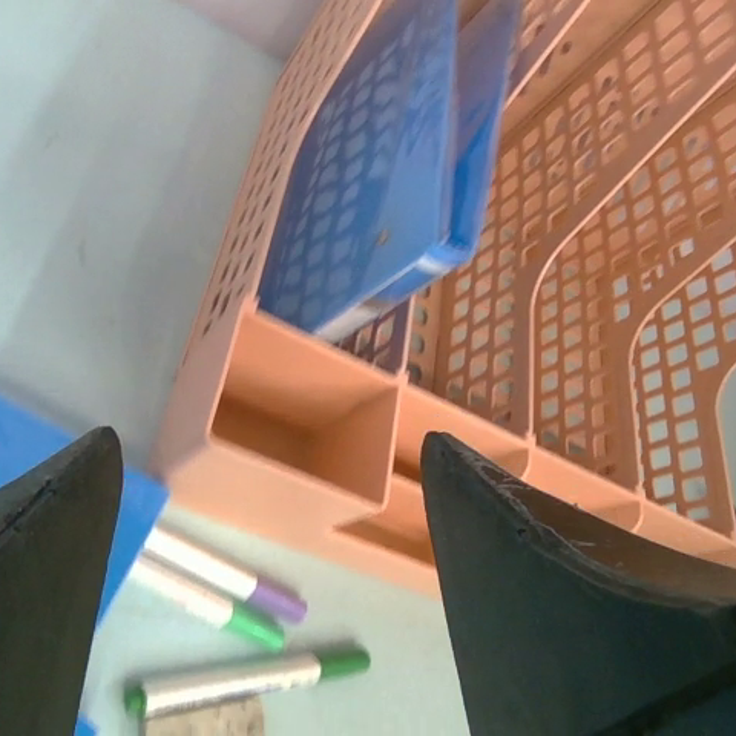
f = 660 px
How far is it from the fingertips to the teal cap at (250, 624)? No need to be exact. Tell me briefly.
189 millimetres.
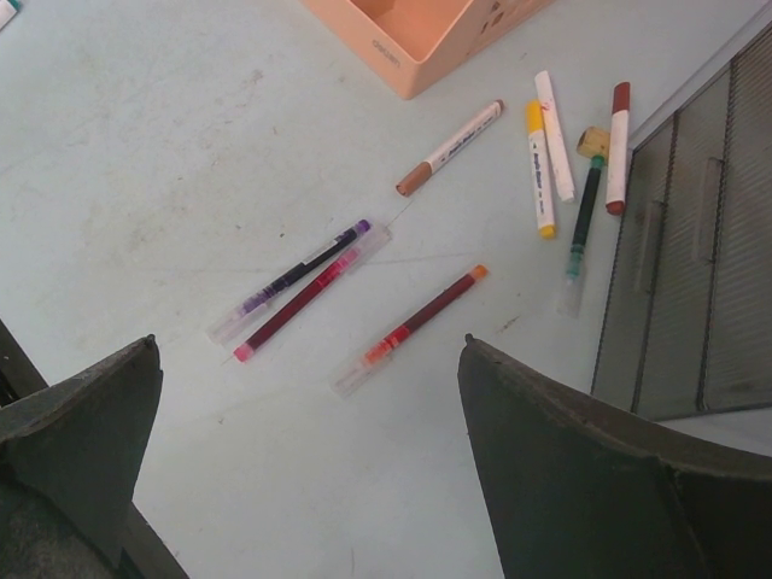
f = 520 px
How far is it from the fingertips to the white marker at (556, 141)? No need to be exact. Tell me briefly.
357 millimetres.
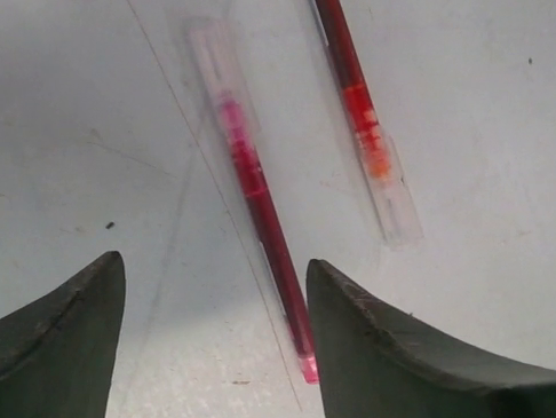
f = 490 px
How far is it from the fingertips to the red-orange pen at (374, 144)? No need to be exact. Tell me briefly.
86 millimetres.
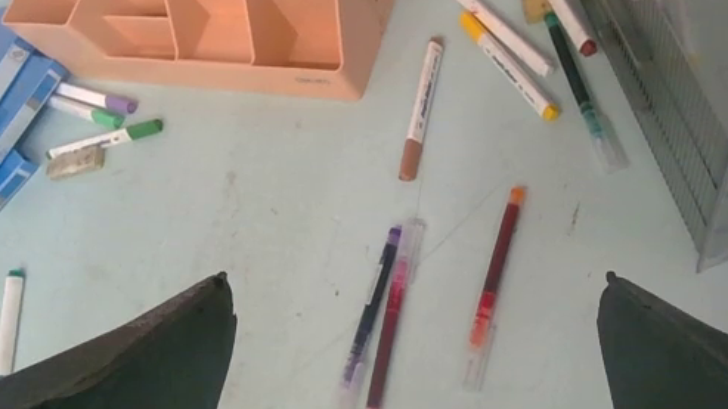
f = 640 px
How far is it from the fingertips to the white marker at (519, 45)? No need to be exact. Tell me briefly.
371 millimetres.
